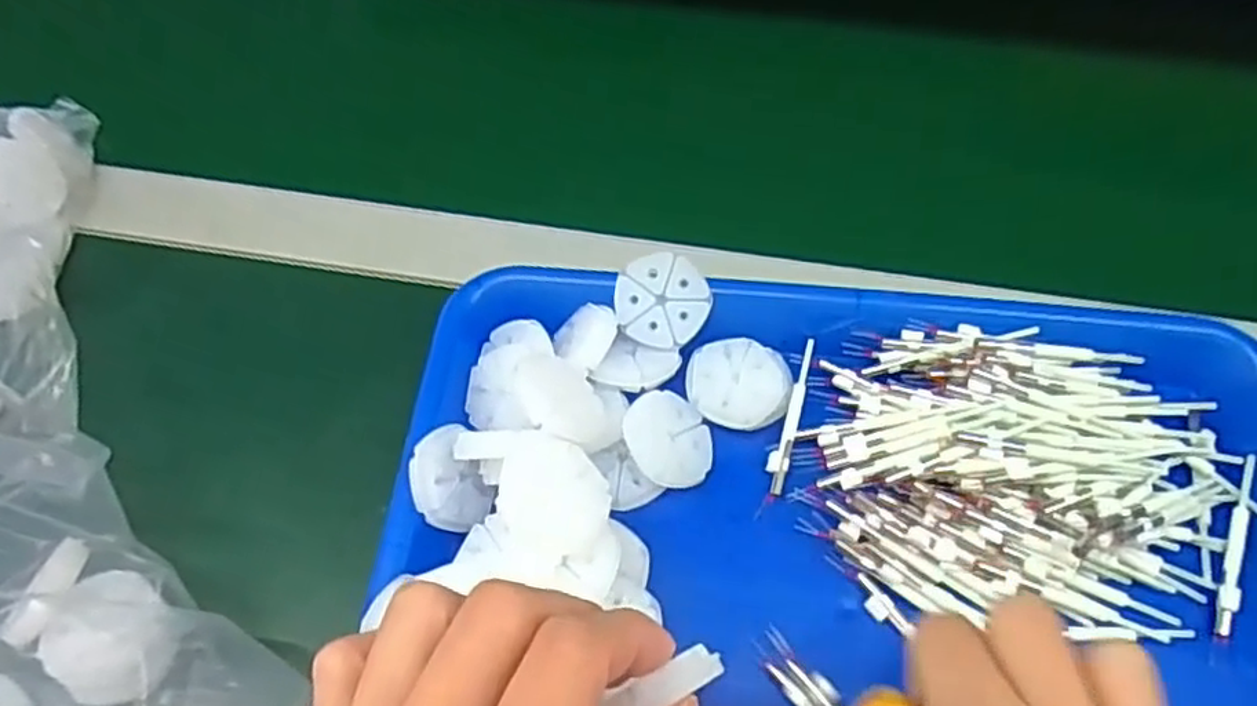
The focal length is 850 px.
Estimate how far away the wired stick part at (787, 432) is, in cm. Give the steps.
Opposite edges: (808, 338), (769, 502)
Physical size ≈ 6.7 cm
Size in the image = sqrt((808 - 769)^2 + (502 - 338)^2) = 169 px
Depth = focal length * physical size / size in the image = 850 * 6.7 / 169 = 33.7 cm
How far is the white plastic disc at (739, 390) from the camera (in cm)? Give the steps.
Opposite edges: (685, 381), (794, 381)
Physical size ≈ 4.4 cm
Size in the image = 794 - 685 = 109 px
Depth = focal length * physical size / size in the image = 850 * 4.4 / 109 = 34.3 cm
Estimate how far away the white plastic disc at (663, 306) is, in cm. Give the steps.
Opposite edges: (613, 300), (712, 300)
Physical size ≈ 4.0 cm
Size in the image = 712 - 613 = 99 px
Depth = focal length * physical size / size in the image = 850 * 4.0 / 99 = 34.3 cm
